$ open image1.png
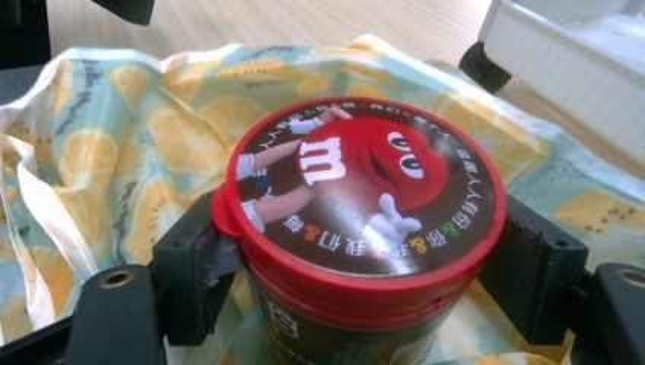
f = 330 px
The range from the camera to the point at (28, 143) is 5.0 inches.
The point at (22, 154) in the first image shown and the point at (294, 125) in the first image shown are 4.6 inches apart.
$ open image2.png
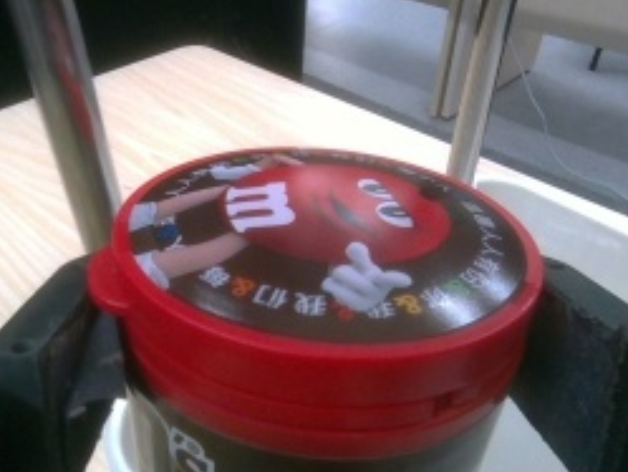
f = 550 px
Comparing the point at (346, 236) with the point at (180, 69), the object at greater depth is the point at (180, 69).
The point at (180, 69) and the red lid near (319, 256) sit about 19.7 inches from each other.
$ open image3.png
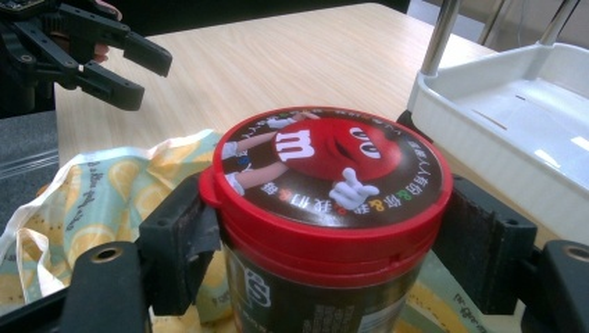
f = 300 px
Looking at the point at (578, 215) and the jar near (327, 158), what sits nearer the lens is the jar near (327, 158).
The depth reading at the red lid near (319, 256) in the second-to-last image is 2.9 inches.
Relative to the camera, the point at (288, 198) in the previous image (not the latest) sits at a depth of 3.4 inches.
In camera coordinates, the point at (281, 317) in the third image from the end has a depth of 2.8 inches.
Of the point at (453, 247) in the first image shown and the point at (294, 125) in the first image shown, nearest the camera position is the point at (453, 247) in the first image shown.
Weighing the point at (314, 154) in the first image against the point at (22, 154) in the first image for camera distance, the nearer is the point at (314, 154) in the first image.
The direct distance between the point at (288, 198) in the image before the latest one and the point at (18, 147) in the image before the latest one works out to 15.8 inches.
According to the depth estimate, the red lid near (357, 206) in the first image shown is 2.7 inches from the camera.
